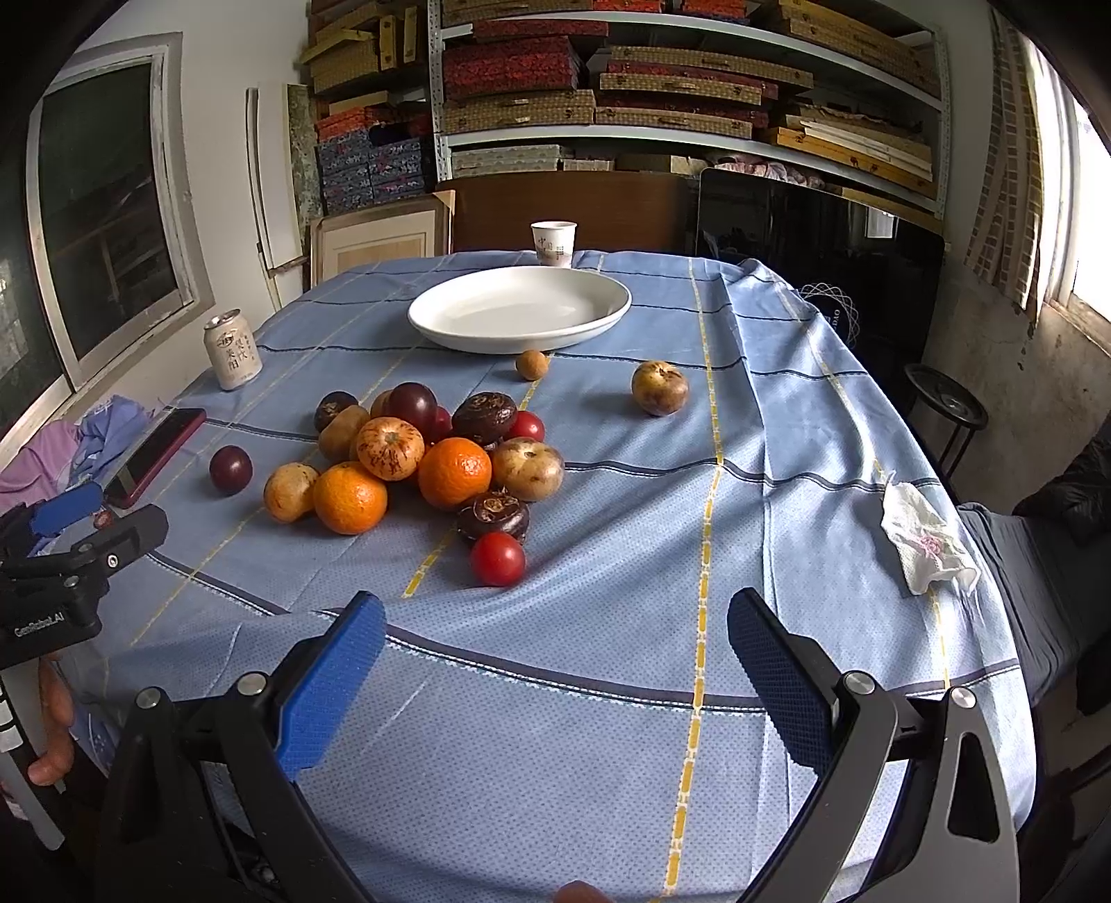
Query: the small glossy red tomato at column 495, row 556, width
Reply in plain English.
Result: Somewhere near 2.8 cm.
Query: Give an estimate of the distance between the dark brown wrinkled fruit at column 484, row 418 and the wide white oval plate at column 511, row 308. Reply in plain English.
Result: Somewhere around 30.1 cm.
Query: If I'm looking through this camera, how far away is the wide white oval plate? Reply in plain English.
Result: Around 51.2 cm.
